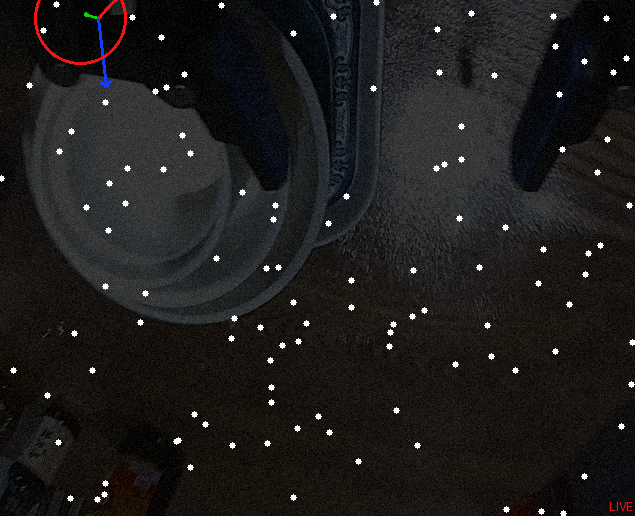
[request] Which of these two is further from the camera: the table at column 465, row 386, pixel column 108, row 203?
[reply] It's the table at column 465, row 386.
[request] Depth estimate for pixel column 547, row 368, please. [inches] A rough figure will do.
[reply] Around 10 inches.
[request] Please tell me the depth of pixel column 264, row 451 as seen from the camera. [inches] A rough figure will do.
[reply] The depth is 13 inches.
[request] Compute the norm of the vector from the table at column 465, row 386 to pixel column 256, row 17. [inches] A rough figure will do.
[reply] About 10 inches, straight-line.
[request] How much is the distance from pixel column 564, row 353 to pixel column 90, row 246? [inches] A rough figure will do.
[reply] About 11 inches, straight-line.
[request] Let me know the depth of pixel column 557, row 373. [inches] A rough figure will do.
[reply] 10 inches.
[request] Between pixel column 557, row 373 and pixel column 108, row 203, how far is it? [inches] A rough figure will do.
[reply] About 11 inches apart.
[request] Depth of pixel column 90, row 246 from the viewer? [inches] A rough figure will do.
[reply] The depth is 7 inches.
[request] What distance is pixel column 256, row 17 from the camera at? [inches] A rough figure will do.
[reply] Pixel column 256, row 17 sits about 5 inches away.
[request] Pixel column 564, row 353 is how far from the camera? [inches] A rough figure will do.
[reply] The depth is 9 inches.
